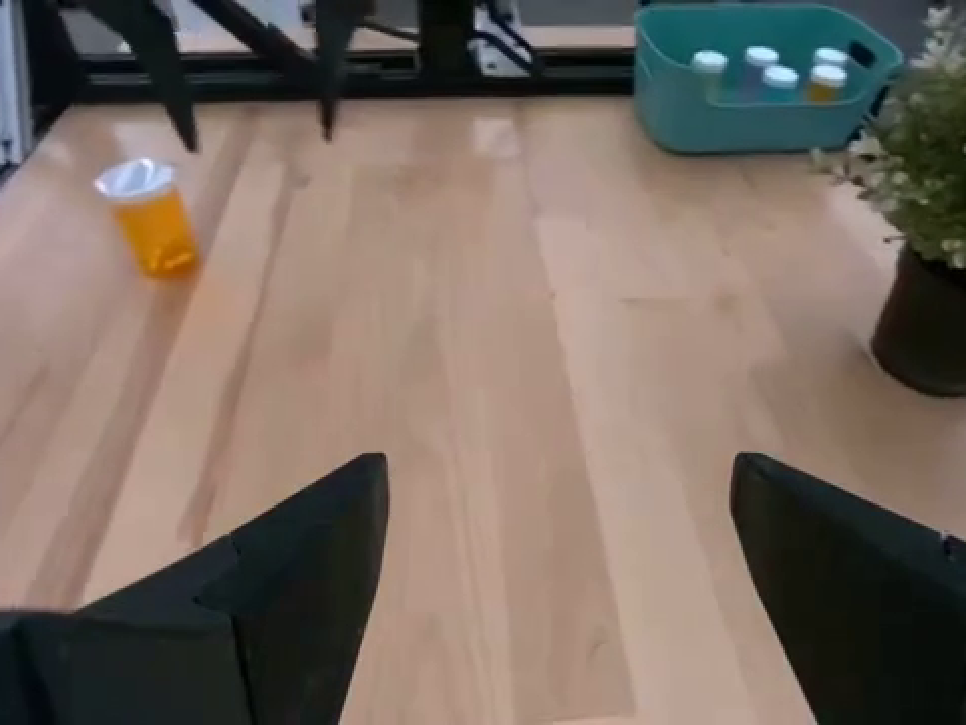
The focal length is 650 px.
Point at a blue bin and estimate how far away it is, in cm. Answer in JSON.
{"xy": [731, 123], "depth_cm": 53.3}
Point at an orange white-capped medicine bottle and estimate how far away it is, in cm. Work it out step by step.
Position in the image: (137, 184)
Endpoints: (124, 234), (182, 202)
Size in pixels = √((182 - 124)² + (234 - 202)²) = 66 px
Physical size ≈ 4.1 cm
Distance from the camera = focal length × physical size / size in pixels = 650 × 4.1 / 66 = 40.4 cm
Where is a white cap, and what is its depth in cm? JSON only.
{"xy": [759, 57], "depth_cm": 54.3}
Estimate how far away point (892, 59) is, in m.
0.524
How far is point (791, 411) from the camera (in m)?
0.365
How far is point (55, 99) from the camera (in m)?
0.599
